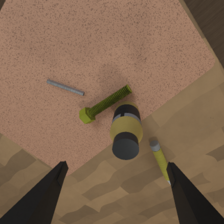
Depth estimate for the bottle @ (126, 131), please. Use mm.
147
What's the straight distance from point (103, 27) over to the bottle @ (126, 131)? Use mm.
147
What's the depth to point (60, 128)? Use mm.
260
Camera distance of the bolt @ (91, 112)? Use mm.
215
